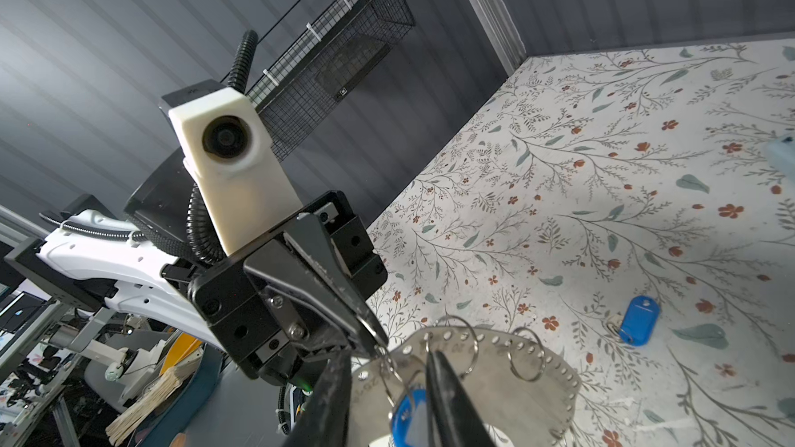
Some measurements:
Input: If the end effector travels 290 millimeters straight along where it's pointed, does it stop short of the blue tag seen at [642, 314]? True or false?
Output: False
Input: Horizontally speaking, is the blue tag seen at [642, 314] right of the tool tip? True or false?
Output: True
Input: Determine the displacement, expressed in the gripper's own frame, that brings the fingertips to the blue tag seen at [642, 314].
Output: 247 millimeters to the right, 138 millimeters down and 144 millimeters forward
